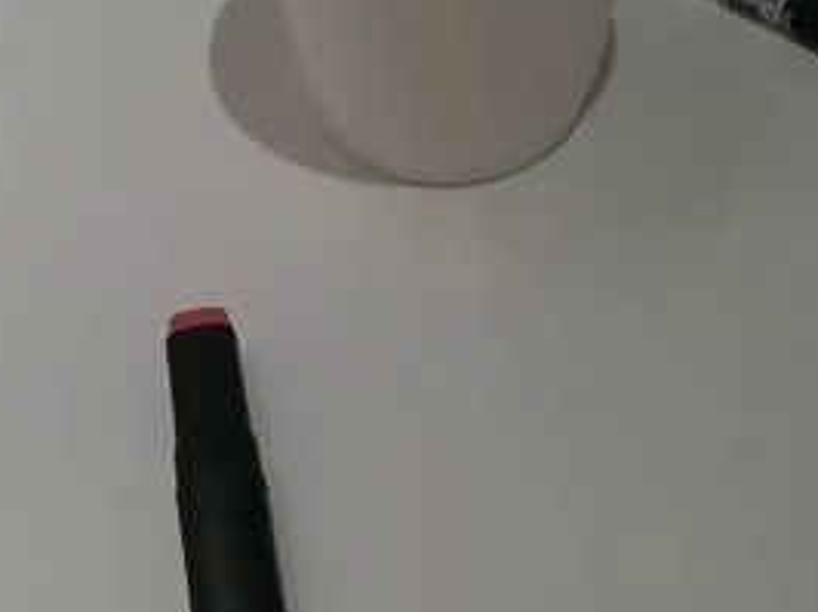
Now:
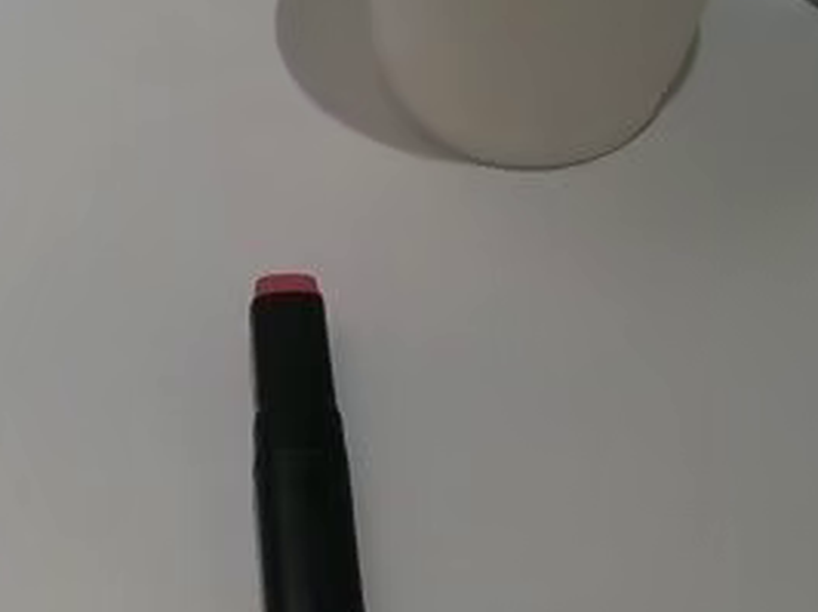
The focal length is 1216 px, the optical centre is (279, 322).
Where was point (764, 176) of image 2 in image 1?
[682, 176]
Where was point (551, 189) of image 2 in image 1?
[478, 203]
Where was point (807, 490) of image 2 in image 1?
[733, 475]
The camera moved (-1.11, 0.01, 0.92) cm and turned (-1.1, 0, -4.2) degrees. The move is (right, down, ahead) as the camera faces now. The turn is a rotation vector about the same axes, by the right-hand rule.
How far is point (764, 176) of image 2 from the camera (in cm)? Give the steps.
Same point in image 1: (682, 176)
Lens distortion: small
Without the rotation = (682, 176) rotated by (1.1, 0, 4.2) degrees = (693, 182)
Shift in x = 693 - 764 = -71 px
Pixels from centre = 693 - 279 = 414 px
Depth = (focal length * move right - pixels from centre * move ahead) / shift = (1216 * (-1.11) - 414 * 0.92) / (-71) = (-1349.76 - 380.88) / (-71) = -1730.64 / (-71) = 24.4 cm
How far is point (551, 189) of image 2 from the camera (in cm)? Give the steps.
Same point in image 1: (478, 203)
Lens distortion: small
Without the rotation = (478, 203) rotated by (1.1, 0, 4.2) degrees = (487, 194)
Shift in x = 487 - 551 = -64 px
Pixels from centre = 487 - 279 = 208 px
Depth = (focal length * move right - pixels from centre * move ahead) / shift = (1216 * (-1.11) - 208 * 0.92) / (-64) = (-1349.76 - 191.36) / (-64) = -1541.12 / (-64) = 24.1 cm
